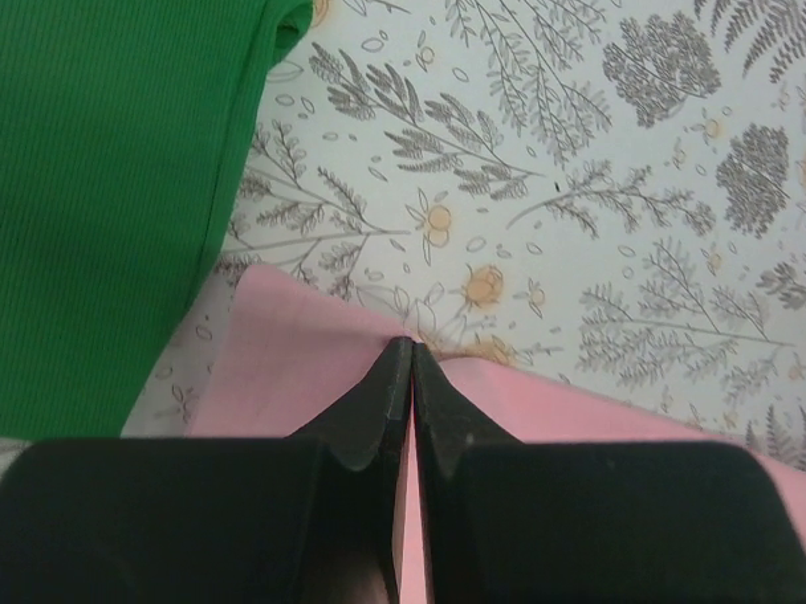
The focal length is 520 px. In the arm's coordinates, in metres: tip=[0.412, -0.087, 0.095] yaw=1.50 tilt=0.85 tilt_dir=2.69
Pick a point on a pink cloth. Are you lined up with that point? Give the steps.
Pink cloth: at (298, 346)
Spot straight below the gripper: (346, 319)
Error right in the image ≈ -0.019 m
Error up in the image ≈ -0.010 m
Image right, in the arm's axes = (cos(yaw), sin(yaw)) = (cos(1.50), sin(1.50)) = (0.071, 0.997)
Image up, in the arm's axes = (-sin(yaw), cos(yaw)) = (-0.997, 0.071)
Move = error right * image right + error up * image up = -0.019 * (0.071, 0.997) + (-0.010) * (-0.997, 0.071) = (0.009, -0.020) m
Goal = tip + move = (0.412, -0.087) + (0.009, -0.020) = (0.421, -0.107) m
Distance to move = sqrt(0.009^2 + (-0.020)^2) = 0.022 m
Lined up (within 0.02 m)? 0.022 >= 0.02, so no
